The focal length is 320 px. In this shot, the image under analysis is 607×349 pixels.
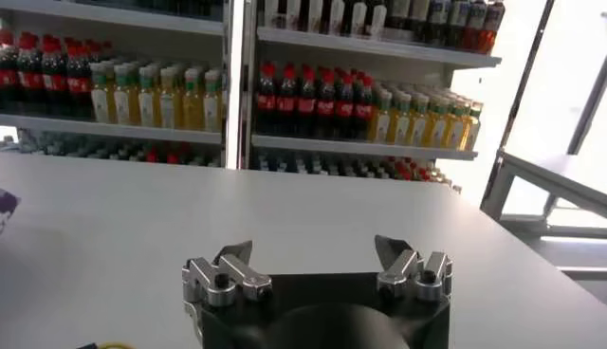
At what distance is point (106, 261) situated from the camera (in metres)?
0.33

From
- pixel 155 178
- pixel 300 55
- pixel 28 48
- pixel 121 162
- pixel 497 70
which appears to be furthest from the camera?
pixel 497 70

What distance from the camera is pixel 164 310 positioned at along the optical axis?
11.05 inches

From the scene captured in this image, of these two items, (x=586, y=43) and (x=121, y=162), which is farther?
(x=586, y=43)

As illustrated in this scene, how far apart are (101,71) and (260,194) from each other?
0.87m

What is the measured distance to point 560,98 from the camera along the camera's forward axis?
1817 millimetres

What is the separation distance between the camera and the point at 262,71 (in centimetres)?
106.7

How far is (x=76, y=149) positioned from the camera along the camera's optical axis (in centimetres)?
122.8

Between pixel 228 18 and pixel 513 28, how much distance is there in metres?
1.45

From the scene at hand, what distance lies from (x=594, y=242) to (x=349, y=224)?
2.69 m

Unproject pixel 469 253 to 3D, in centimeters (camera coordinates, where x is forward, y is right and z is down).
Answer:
(42.7, 22.2, 10.3)

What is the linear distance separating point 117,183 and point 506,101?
1874 mm

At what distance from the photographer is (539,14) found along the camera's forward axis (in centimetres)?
151.9

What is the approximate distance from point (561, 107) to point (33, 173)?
239.9cm

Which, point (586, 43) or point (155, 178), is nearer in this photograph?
point (155, 178)

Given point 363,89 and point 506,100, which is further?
point 506,100

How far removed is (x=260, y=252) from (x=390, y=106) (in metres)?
0.95

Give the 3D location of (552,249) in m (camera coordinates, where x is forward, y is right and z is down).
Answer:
(2.070, 1.631, 0.475)

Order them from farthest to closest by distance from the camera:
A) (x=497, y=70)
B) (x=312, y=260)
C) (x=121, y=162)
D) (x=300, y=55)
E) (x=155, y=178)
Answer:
(x=497, y=70), (x=300, y=55), (x=121, y=162), (x=155, y=178), (x=312, y=260)

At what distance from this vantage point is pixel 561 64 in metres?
1.74

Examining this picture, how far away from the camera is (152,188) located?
1.643ft

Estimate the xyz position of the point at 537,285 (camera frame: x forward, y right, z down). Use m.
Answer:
(0.375, 0.278, 0.130)

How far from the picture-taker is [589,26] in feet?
5.51
